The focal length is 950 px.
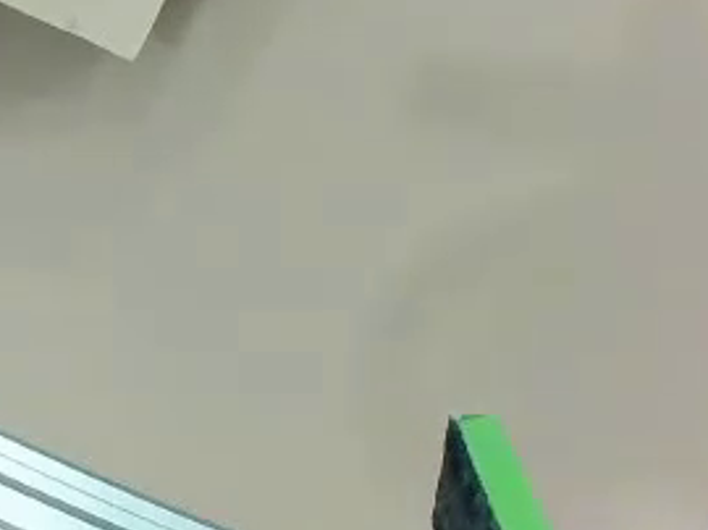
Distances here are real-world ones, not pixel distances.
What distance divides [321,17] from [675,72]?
16.0 centimetres

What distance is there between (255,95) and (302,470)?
16.6 centimetres

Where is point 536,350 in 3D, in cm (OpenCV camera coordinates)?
(8.2, 3.8, 41.7)

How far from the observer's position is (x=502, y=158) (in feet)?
1.321

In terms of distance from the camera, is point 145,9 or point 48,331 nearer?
point 145,9

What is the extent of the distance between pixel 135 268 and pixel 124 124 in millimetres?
62

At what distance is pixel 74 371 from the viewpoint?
1.321 ft

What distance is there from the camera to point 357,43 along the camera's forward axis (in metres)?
0.391

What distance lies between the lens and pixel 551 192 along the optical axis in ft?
1.333

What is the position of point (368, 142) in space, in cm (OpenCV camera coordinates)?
(0.6, -5.1, 39.7)

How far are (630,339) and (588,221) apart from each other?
2.29 inches

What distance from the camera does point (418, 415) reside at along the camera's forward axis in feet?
1.369

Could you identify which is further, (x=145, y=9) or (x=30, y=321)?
(x=30, y=321)

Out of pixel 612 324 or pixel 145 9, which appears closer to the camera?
pixel 145 9

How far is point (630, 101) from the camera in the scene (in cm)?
40.3

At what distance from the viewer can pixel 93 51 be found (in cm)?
38.2

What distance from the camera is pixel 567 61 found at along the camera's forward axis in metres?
0.398

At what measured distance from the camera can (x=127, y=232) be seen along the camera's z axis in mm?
395

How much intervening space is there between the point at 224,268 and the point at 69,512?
0.853ft

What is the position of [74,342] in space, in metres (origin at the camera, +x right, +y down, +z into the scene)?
(-0.121, 0.035, 0.401)

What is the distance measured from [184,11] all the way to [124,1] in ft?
0.145
